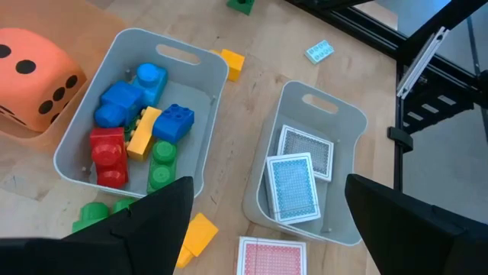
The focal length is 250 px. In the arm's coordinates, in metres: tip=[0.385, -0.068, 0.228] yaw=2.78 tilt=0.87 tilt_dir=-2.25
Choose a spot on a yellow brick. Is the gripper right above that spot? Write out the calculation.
Yellow brick: at (200, 234)
Where the gripper would land: (195, 231)
Offset right in the image ≈ 0.005 m
Offset up in the image ≈ -0.002 m
Image right, in the arm's axes = (cos(yaw), sin(yaw)) = (cos(2.78), sin(2.78)) = (-0.935, 0.354)
Image up, in the arm's axes = (-sin(yaw), cos(yaw)) = (-0.354, -0.935)
Move = offset right · image right + offset up · image up = 0.005 · (-0.935, 0.354) + (-0.002) · (-0.354, -0.935) = (-0.004, 0.004) m
Goal = tip + move = (0.385, -0.068) + (-0.004, 0.004) = (0.381, -0.064) m
Length of the move = √((-0.004)² + 0.004²) = 0.006 m
Lined up (within 0.02 m)? 0.006 < 0.02, so yes
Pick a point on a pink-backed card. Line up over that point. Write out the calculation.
Pink-backed card: at (271, 256)
Where the gripper would land: (195, 231)
Offset right in the image ≈ 0.097 m
Offset up in the image ≈ -0.024 m
Image right, in the arm's axes = (cos(yaw), sin(yaw)) = (cos(2.78), sin(2.78)) = (-0.935, 0.354)
Image up, in the arm's axes = (-sin(yaw), cos(yaw)) = (-0.354, -0.935)
Move = offset right · image right + offset up · image up = 0.097 · (-0.935, 0.354) + (-0.024) · (-0.354, -0.935) = (-0.082, 0.057) m
Goal = tip + move = (0.385, -0.068) + (-0.082, 0.057) = (0.303, -0.011) m
Length of the move = √((-0.082)² + 0.057²) = 0.100 m
Already lined up (within 0.02 m)? 0.100 ≥ 0.02, so no
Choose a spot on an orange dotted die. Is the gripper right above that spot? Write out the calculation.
Orange dotted die: at (34, 76)
Where the gripper would land: (195, 231)
Offset right in the image ≈ -0.178 m
Offset up in the image ≈ 0.131 m
Image right, in the arm's axes = (cos(yaw), sin(yaw)) = (cos(2.78), sin(2.78)) = (-0.935, 0.354)
Image up, in the arm's axes = (-sin(yaw), cos(yaw)) = (-0.354, -0.935)
Move = offset right · image right + offset up · image up = -0.178 · (-0.935, 0.354) + 0.131 · (-0.354, -0.935) = (0.120, -0.185) m
Goal = tip + move = (0.385, -0.068) + (0.120, -0.185) = (0.505, -0.253) m
Length of the move = √(0.120² + (-0.185)²) = 0.221 m
Lined up (within 0.02 m)? 0.221 ≥ 0.02, so no
